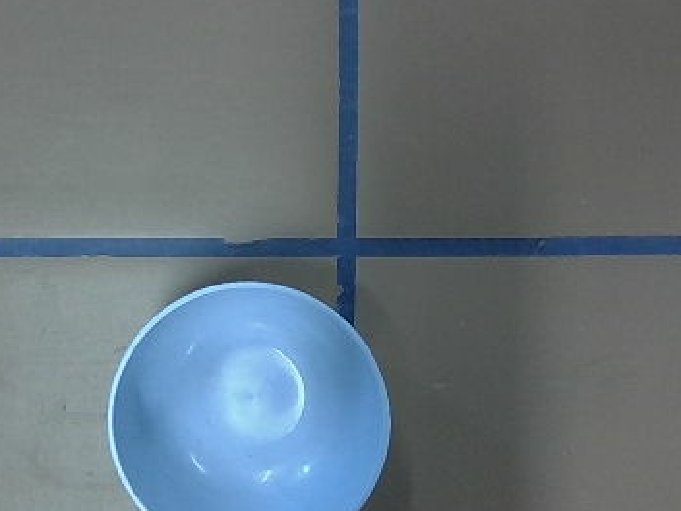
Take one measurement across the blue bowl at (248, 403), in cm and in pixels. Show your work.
Real size ≈ 14.1 cm
Edges: (109, 420), (389, 420)
Size in pixels = 389 − 109 = 280 px
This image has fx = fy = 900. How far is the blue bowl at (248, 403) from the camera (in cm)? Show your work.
Depth = focal length × real size ÷ size in pixels = 900 × 14.1 ÷ 280 = 45.3 cm
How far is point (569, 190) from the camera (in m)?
0.466
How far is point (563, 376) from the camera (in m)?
0.477
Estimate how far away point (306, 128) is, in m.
0.469
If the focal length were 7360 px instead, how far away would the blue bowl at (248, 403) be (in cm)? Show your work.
Depth = focal length × real size ÷ size in pixels = 7360 × 14.1 ÷ 280 = 370.6 cm
